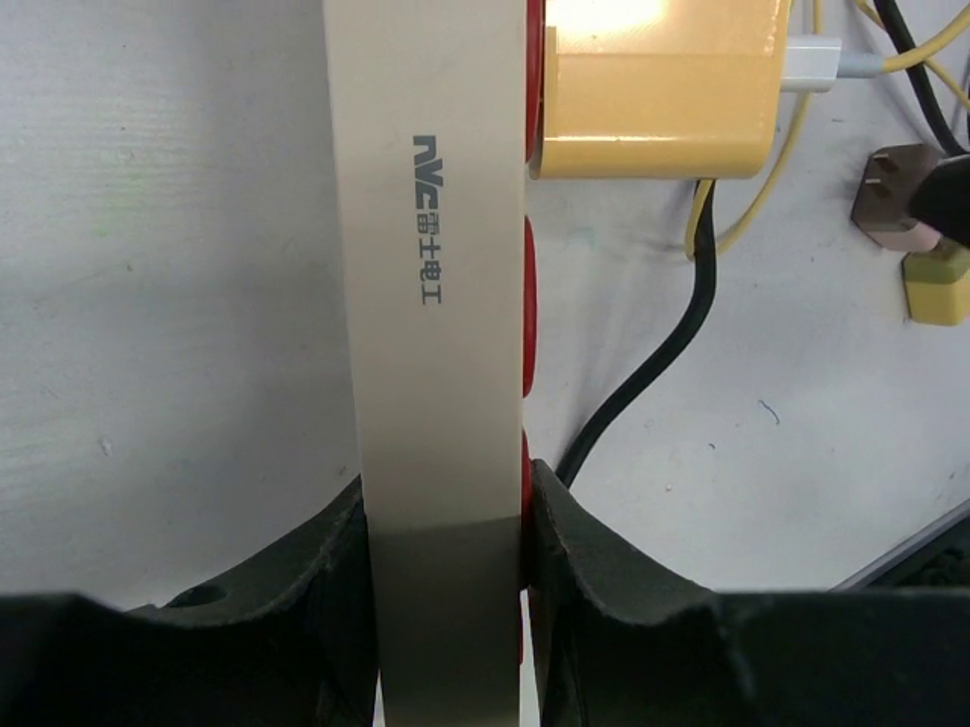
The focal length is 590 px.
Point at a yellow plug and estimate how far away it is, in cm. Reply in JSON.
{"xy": [661, 87], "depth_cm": 10.2}
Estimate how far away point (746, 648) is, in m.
0.034
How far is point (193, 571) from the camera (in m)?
0.160
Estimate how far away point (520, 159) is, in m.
0.088
